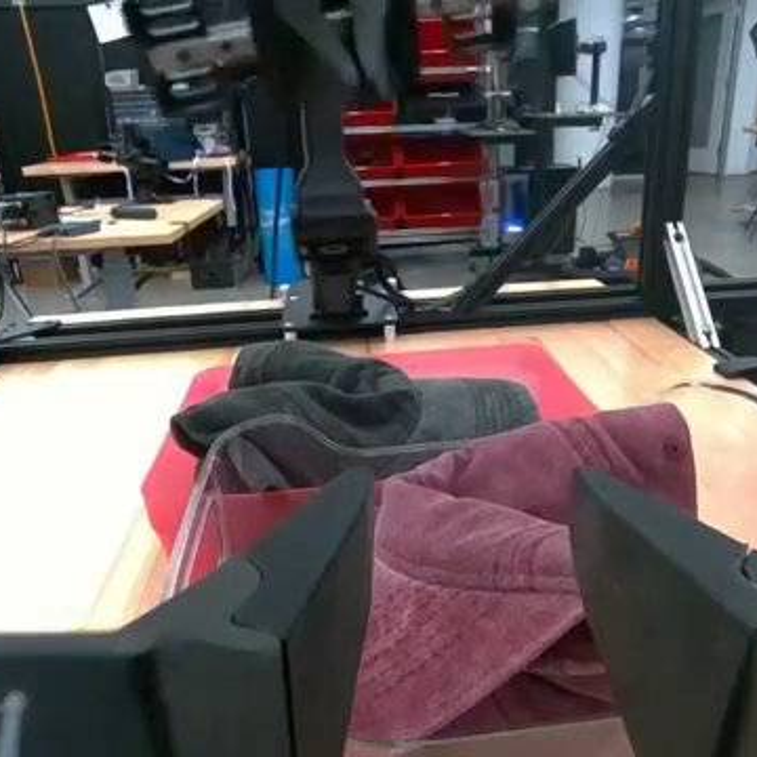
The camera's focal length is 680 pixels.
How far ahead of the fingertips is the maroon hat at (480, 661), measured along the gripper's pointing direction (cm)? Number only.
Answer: 6.8
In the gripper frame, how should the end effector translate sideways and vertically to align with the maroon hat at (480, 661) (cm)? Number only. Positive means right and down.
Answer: [1.0, 9.3]
